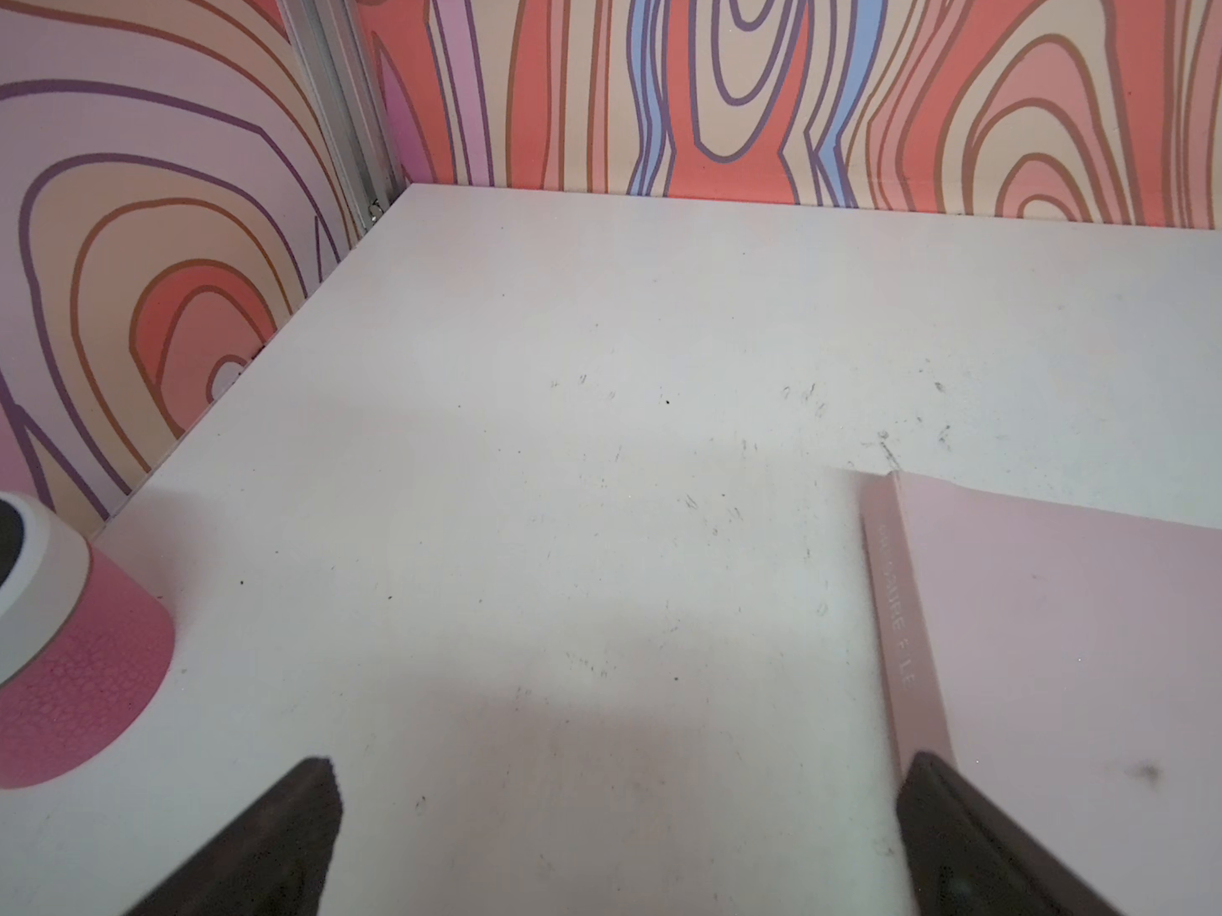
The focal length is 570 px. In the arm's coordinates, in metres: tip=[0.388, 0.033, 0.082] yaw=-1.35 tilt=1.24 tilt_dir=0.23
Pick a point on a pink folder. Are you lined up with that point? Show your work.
Pink folder: pixel (1156, 680)
Spot straight below the gripper: (610, 891)
Error right in the picture ≈ 0.155 m
Error up in the picture ≈ 0.042 m
Picture right, in the arm's axes = (cos(yaw), sin(yaw)) = (cos(-1.35), sin(-1.35)) = (0.219, -0.976)
Picture up, in the arm's axes = (-sin(yaw), cos(yaw)) = (0.976, 0.219)
Move = error right * picture right + error up * picture up = 0.155 * (0.219, -0.976) + 0.042 * (0.976, 0.219) = (0.075, -0.142) m
Target = tip + move = (0.388, 0.033) + (0.075, -0.142) = (0.463, -0.109) m
Distance to move = sqrt(0.075^2 + (-0.142)^2) = 0.161 m
Lined up (within 0.02 m)? 0.161 >= 0.02, so no
